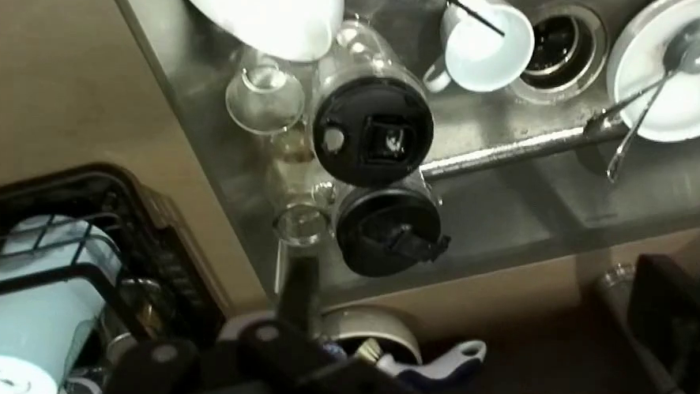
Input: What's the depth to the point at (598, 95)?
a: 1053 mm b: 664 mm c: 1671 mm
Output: b: 664 mm
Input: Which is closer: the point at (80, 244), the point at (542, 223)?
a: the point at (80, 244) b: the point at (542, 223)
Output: a: the point at (80, 244)
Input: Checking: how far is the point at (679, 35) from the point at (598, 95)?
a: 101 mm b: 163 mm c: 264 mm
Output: a: 101 mm
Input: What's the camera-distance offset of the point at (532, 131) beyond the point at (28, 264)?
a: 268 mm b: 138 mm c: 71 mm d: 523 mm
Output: a: 268 mm
